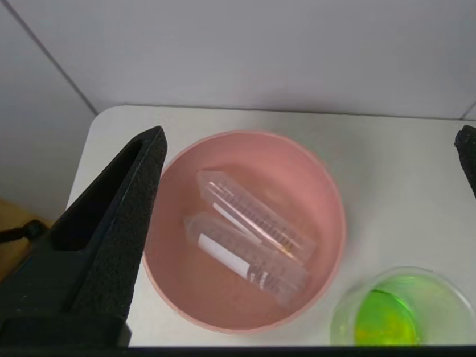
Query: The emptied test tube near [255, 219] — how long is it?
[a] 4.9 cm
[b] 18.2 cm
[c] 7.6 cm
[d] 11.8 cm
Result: d
